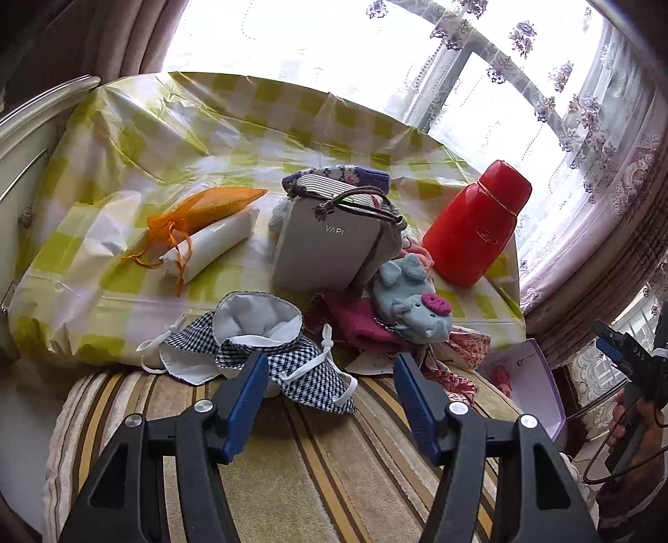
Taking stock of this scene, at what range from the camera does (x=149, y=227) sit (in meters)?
0.243

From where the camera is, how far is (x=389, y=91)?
1.853 feet

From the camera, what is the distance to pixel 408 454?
0.144 m

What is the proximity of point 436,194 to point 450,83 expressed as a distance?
0.436 m

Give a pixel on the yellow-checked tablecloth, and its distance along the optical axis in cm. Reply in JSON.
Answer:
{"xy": [167, 125], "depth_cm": 32.2}

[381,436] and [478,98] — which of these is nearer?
[381,436]

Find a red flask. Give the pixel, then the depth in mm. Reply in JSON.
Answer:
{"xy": [476, 225], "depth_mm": 355}

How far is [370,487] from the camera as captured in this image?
0.385ft

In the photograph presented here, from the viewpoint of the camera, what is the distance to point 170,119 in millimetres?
334

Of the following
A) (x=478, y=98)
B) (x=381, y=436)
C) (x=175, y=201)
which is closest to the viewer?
(x=381, y=436)

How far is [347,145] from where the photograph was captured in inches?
23.63

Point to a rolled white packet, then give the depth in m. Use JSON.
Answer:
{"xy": [212, 246], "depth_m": 0.256}

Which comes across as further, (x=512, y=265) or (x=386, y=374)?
(x=512, y=265)

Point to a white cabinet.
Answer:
(21, 167)

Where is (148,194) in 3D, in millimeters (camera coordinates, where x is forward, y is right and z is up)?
(308, -281, 146)

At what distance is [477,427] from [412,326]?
18.7cm

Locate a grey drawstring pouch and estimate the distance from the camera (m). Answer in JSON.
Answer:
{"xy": [330, 246], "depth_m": 0.239}

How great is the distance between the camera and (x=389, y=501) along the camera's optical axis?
0.356ft

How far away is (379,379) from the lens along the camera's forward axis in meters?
0.240

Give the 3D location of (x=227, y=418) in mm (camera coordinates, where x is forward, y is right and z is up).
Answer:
(69, -32, -41)

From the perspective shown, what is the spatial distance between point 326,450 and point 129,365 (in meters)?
0.197

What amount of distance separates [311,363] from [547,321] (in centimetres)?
187.8

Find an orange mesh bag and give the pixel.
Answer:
(205, 208)
